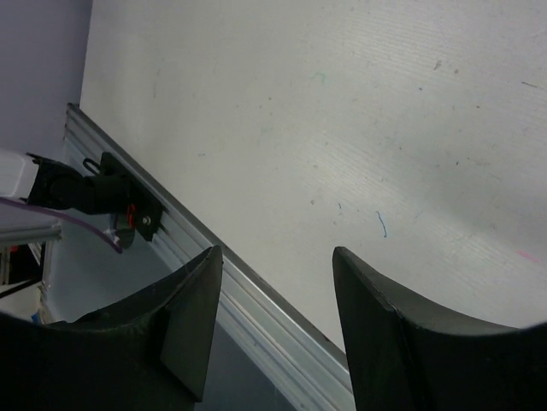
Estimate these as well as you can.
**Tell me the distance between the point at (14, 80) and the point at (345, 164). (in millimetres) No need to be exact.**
660

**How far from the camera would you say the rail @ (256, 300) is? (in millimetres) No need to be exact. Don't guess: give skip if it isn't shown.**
404

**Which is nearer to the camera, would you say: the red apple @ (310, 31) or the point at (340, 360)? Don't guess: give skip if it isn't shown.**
skip

